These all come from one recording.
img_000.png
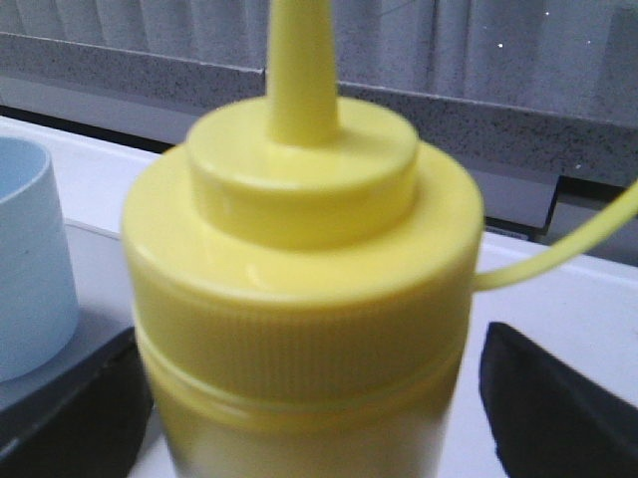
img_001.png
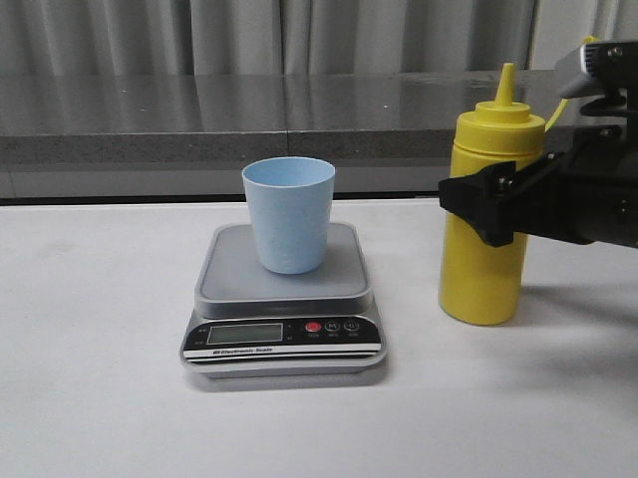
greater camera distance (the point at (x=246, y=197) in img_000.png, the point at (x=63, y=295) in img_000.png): The point at (x=63, y=295) in img_000.png.
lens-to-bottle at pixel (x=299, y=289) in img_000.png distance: 6.5 centimeters.
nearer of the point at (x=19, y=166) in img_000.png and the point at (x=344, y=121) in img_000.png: The point at (x=344, y=121) in img_000.png.
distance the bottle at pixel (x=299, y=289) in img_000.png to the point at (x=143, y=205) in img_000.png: 3.4 centimeters.
